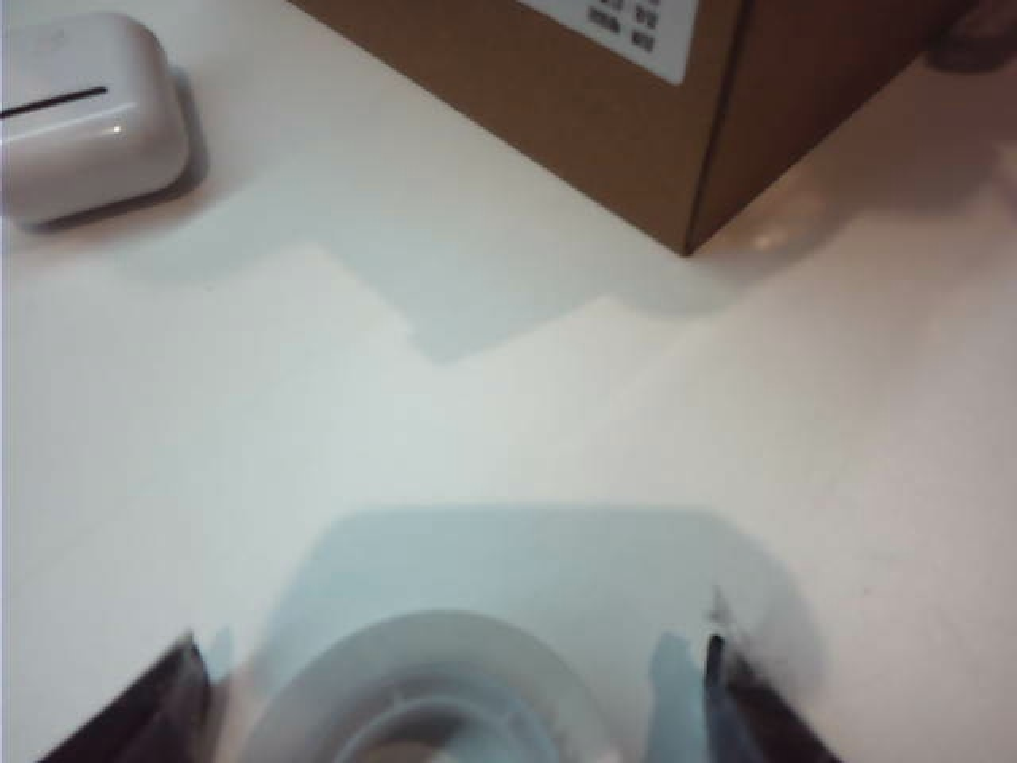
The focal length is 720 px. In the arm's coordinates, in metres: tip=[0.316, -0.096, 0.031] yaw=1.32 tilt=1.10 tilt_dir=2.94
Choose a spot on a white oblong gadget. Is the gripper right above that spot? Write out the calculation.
White oblong gadget: pixel (92, 134)
Going straight down, the gripper lands at: (457, 680)
Offset right in the image ≈ -0.076 m
Offset up in the image ≈ 0.097 m
Image right, in the arm's axes = (cos(yaw), sin(yaw)) = (cos(1.32), sin(1.32)) = (0.248, 0.969)
Image up, in the arm's axes = (-sin(yaw), cos(yaw)) = (-0.969, 0.248)
Move = offset right × image right + offset up × image up = -0.076 × (0.248, 0.969) + 0.097 × (-0.969, 0.248) = (-0.113, -0.050) m
Goal = tip + move = (0.316, -0.096) + (-0.113, -0.050) = (0.203, -0.146) m
Distance to move = √((-0.113)² + (-0.050)²) = 0.124 m
Lined up (within 0.02 m)? 0.124 ≥ 0.02, so no
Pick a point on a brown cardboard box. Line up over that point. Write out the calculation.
Brown cardboard box: pixel (669, 154)
Going straight down, the gripper lands at: (457, 680)
Offset right in the image ≈ 0.036 m
Offset up in the image ≈ 0.087 m
Image right, in the arm's axes = (cos(yaw), sin(yaw)) = (cos(1.32), sin(1.32)) = (0.248, 0.969)
Image up, in the arm's axes = (-sin(yaw), cos(yaw)) = (-0.969, 0.248)
Move = offset right × image right + offset up × image up = 0.036 × (0.248, 0.969) + 0.087 × (-0.969, 0.248) = (-0.075, 0.056) m
Goal = tip + move = (0.316, -0.096) + (-0.075, 0.056) = (0.241, -0.040) m
Distance to move = √((-0.075)² + 0.056²) = 0.094 m
Lined up already (within 0.02 m)? 0.094 ≥ 0.02, so no
